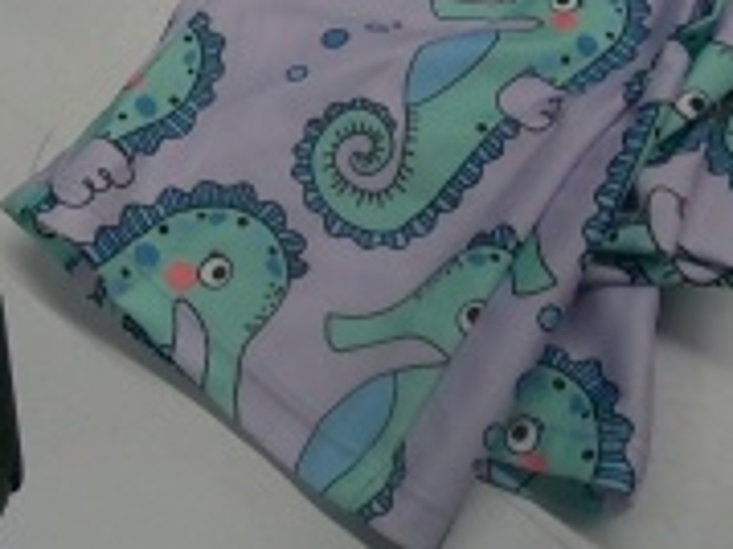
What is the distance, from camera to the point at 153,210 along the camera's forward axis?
238 millimetres

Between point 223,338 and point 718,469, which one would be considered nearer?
point 718,469

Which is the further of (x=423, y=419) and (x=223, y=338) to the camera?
(x=223, y=338)

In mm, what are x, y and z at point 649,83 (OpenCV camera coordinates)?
(71, -48, 222)

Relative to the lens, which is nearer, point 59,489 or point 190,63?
point 59,489

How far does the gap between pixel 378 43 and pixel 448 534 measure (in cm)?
13.5

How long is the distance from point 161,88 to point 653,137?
13.5 cm

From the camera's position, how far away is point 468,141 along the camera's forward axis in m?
0.234

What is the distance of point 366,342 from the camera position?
22.3 centimetres

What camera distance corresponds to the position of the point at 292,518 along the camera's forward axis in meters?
0.213

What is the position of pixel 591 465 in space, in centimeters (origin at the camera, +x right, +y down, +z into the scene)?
(4.8, 4.1, 19.0)

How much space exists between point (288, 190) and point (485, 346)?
0.229 feet

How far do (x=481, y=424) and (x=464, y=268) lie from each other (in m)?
0.039

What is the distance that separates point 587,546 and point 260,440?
0.081m

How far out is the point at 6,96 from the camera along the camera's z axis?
307mm

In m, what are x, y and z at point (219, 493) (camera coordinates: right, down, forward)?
(-0.036, 0.054, 0.219)

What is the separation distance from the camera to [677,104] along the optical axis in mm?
221

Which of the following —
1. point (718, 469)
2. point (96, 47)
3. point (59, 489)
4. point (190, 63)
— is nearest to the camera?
point (718, 469)

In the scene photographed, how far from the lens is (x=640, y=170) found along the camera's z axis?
0.212 metres

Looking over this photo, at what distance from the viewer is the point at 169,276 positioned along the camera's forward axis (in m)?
0.234

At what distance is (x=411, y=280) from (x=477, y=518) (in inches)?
2.37

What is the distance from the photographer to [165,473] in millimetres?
224

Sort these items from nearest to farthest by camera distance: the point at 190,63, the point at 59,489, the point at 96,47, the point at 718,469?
1. the point at 718,469
2. the point at 59,489
3. the point at 190,63
4. the point at 96,47
